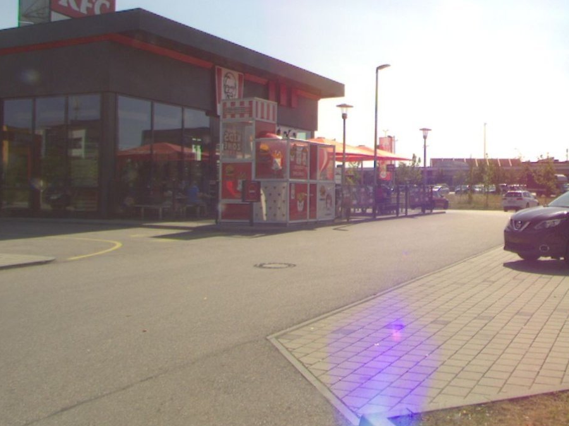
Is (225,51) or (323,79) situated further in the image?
(323,79)

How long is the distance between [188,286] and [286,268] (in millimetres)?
2237

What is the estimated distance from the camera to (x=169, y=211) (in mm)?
22064

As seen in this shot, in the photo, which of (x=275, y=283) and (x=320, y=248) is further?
(x=320, y=248)

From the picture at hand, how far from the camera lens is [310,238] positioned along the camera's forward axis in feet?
54.2

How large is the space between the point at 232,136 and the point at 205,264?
9245 millimetres

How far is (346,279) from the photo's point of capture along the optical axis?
32.7 ft

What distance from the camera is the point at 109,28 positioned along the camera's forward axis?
21.5 meters

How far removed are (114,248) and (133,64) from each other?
1012 cm

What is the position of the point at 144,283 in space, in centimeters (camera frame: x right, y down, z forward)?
(-195, 97, 970)

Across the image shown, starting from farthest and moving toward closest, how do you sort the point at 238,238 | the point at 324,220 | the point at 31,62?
the point at 31,62 → the point at 324,220 → the point at 238,238

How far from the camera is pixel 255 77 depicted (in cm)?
2860

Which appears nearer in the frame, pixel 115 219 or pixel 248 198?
pixel 248 198

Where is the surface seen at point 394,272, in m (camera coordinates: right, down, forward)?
(1.90, 1.01, 10.71)

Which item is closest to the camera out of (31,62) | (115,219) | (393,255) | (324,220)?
(393,255)

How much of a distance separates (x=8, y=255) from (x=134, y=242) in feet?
11.3

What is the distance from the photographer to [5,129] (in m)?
24.7

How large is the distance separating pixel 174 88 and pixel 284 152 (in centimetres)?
704

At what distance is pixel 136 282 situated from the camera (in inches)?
385

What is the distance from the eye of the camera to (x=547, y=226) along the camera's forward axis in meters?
10.8

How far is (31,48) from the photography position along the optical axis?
77.3ft

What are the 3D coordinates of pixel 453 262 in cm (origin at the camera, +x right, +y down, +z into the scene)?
(338, 99, 1218)

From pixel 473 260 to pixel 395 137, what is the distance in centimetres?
4704
